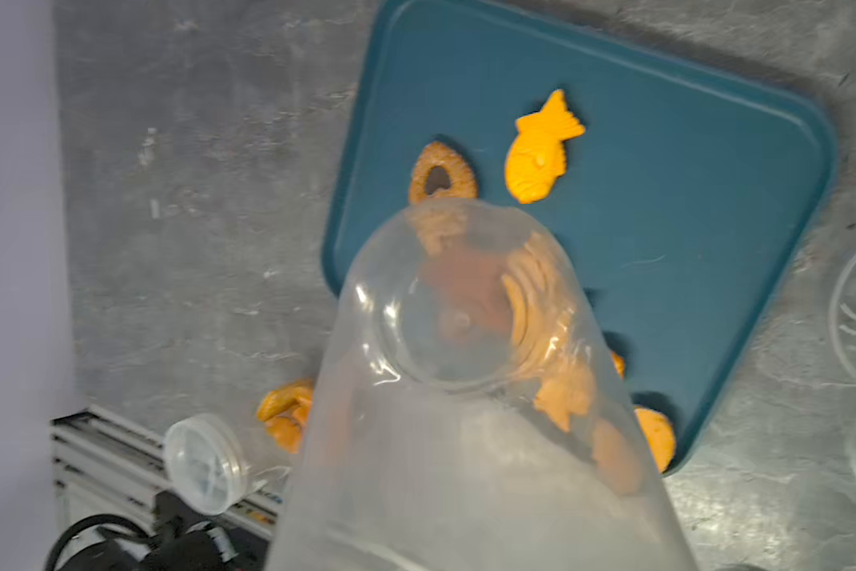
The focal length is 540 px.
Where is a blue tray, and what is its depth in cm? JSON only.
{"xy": [701, 165], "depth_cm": 30.8}
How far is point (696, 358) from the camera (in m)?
0.324
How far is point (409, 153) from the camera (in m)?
0.393
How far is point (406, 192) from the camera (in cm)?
40.0
